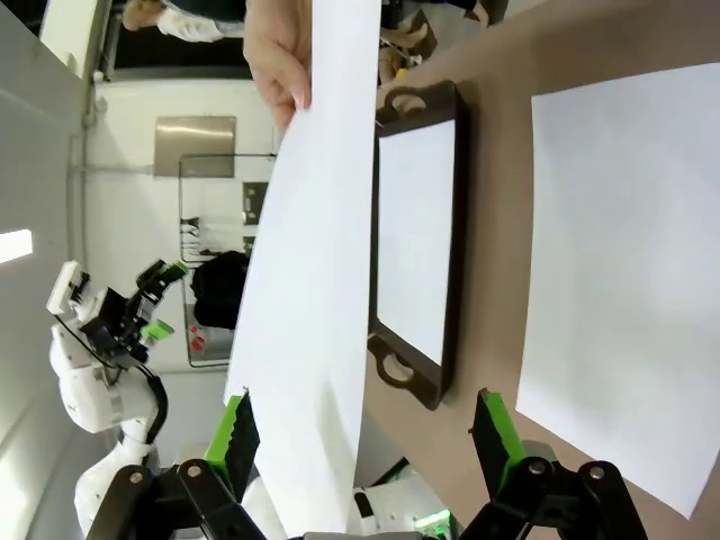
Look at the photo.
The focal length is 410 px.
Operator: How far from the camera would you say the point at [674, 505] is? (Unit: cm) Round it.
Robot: That's 19 centimeters.
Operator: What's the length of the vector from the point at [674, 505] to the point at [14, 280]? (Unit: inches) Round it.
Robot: About 132 inches apart.
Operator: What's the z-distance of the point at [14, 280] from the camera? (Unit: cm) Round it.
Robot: 214 centimeters, roughly.
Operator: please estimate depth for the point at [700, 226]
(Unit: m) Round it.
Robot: About 0.19 meters from the camera.
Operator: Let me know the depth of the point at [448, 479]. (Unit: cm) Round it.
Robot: 49 centimeters or so.
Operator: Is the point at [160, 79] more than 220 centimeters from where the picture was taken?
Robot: Yes.
